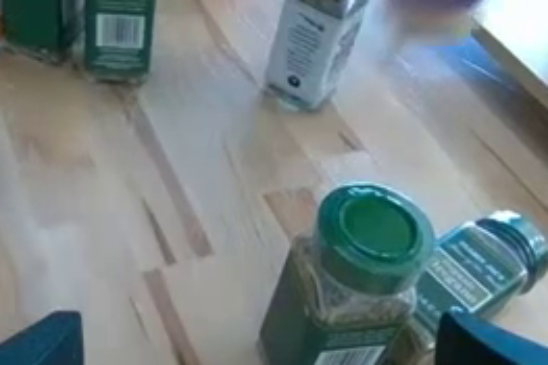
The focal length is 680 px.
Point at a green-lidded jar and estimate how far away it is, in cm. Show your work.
Position in the image: (342, 301)
Endpoints: (281, 279), (400, 322)
Apparent size = sqrt((400 - 281)^2 + (322 - 279)^2) = 127 px
Physical size: about 5.0 cm
Distance from the camera = focal length * physical size / apparent size = 680 * 5.0 / 127 = 26.8 cm
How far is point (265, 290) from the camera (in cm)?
35.6
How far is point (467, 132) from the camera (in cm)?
47.3
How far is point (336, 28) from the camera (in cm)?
41.0
